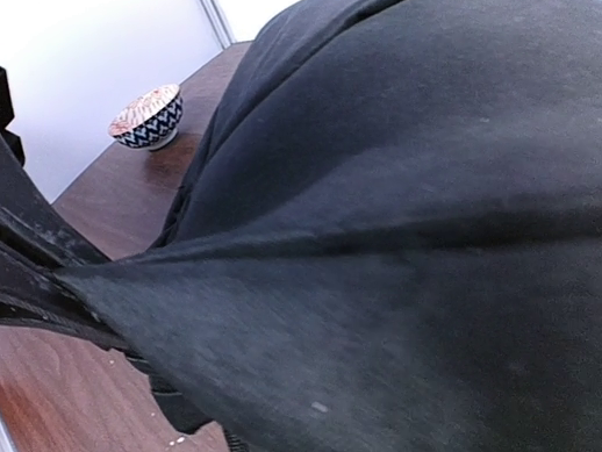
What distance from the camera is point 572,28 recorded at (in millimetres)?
58

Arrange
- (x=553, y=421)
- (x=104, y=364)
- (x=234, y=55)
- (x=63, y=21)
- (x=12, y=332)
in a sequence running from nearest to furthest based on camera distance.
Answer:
(x=553, y=421) < (x=104, y=364) < (x=12, y=332) < (x=63, y=21) < (x=234, y=55)

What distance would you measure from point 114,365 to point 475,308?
31.9 centimetres

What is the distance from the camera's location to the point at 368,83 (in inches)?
3.45

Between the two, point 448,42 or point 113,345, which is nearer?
point 448,42

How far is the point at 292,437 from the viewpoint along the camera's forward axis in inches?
1.64

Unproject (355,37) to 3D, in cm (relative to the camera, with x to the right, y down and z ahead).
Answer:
(1.5, -5.5, 10.5)

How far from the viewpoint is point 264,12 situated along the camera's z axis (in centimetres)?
69.1

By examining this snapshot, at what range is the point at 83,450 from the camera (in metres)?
0.24

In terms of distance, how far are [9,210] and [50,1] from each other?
653mm

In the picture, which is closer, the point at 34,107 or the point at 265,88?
the point at 265,88

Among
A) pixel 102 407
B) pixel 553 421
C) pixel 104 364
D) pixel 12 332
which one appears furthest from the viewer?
pixel 12 332

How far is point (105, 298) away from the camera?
0.07 metres

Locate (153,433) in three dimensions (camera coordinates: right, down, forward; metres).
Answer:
(-0.102, 0.142, 0.232)

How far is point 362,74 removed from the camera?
9.1cm

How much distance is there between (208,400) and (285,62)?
0.12 meters

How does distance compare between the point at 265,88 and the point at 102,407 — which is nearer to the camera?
the point at 265,88

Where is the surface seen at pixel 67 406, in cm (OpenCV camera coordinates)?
(-19.8, 15.2, 26.9)

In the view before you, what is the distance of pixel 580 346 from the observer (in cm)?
2.7

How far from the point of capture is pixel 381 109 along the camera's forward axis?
79 mm

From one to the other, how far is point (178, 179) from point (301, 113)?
0.36 meters

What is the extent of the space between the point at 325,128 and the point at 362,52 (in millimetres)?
26
